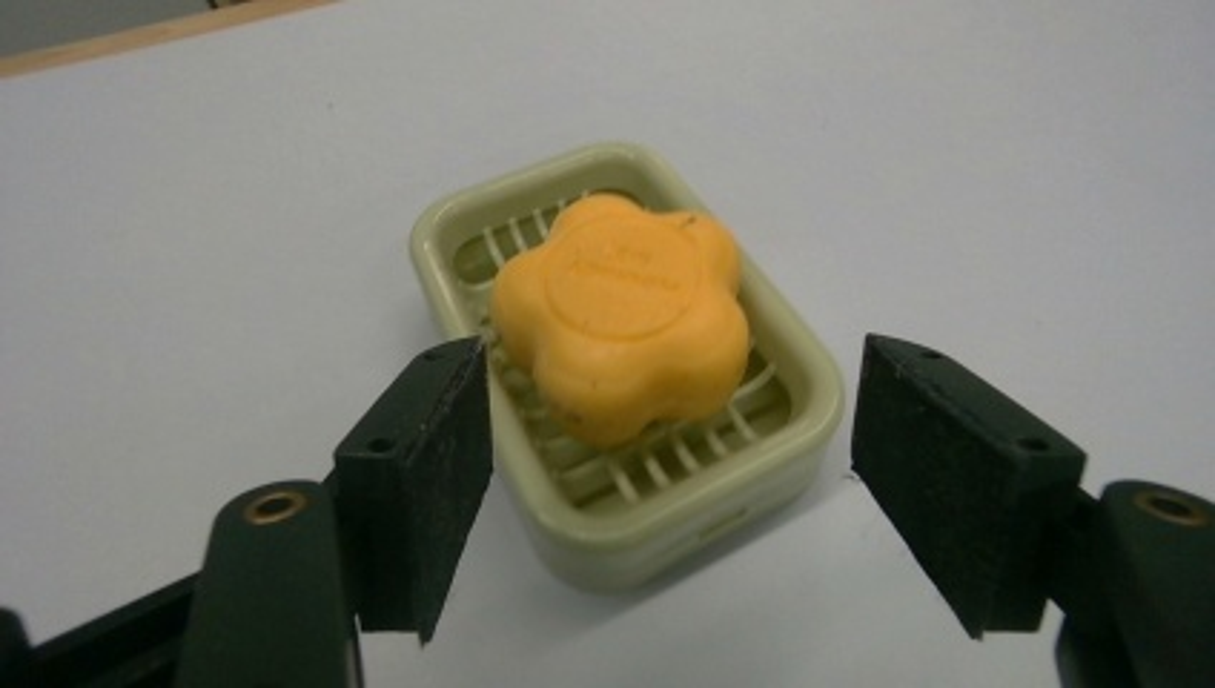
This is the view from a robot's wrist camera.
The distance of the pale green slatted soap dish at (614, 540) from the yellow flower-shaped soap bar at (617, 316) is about 0.05 meters.
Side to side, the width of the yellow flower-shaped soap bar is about 0.06 meters.
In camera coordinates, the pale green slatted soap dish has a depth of 0.13 meters.
